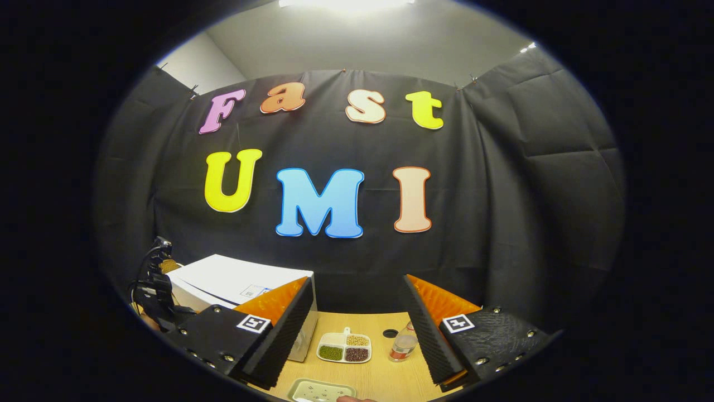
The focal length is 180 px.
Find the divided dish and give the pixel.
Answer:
(345, 347)

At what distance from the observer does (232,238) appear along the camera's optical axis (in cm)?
61.1

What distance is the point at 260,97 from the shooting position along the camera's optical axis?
0.64 metres

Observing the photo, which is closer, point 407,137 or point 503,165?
point 503,165

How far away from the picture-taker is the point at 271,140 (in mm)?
644

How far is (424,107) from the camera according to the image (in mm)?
716

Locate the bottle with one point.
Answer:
(403, 343)

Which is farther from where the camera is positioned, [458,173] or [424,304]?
[458,173]

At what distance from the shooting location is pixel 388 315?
56.6cm

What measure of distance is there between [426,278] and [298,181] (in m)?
0.71

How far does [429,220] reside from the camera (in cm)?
70.2

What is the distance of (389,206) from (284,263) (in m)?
0.49

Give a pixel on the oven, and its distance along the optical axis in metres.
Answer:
[234, 282], 0.343 metres

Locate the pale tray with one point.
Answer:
(321, 391)

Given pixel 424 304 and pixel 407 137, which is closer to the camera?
pixel 424 304

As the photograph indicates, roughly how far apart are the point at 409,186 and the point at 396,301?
22.62 inches

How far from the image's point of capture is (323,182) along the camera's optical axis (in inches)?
26.19

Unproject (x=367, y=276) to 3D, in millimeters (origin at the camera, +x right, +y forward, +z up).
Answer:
(40, 668, -331)

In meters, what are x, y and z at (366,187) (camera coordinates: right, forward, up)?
(0.034, 0.684, 0.074)

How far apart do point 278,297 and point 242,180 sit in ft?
2.28

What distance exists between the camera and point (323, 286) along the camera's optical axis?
649 mm
